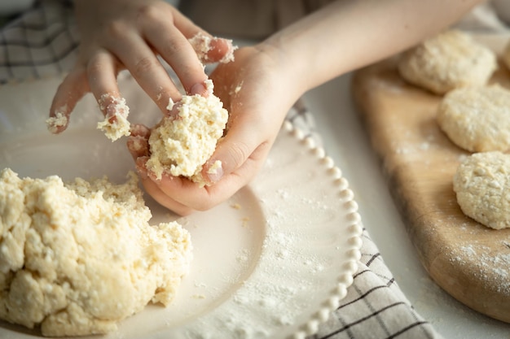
Input: Work out whether the dough piece in hands at 188,137 or the dough ball on board at 447,63 is the more distant one. Tell me briefly.
Output: the dough ball on board
Input: What's the range from the camera to the spot at 295,227? Use cm. Answer in a sentence.
Output: That's 48.4 centimetres.
Input: Please report the distance between the lens and the spot at 444,157. Use cm. Tell me briefly.
Output: 55.4 centimetres from the camera.
Input: What's the range from the camera to the spot at 302,227? Use cm. Answer in a sentence.
Output: That's 48.4 centimetres.
Input: Give me the depth of the spot at 204,249. Use cm. Tell me briefly.
Output: 47.4 centimetres.
Input: Straight-line distance, the dough ball on board at 447,63 to the dough piece in hands at 188,137? Use cm. Tell me briefly.
Output: About 23.7 centimetres apart.
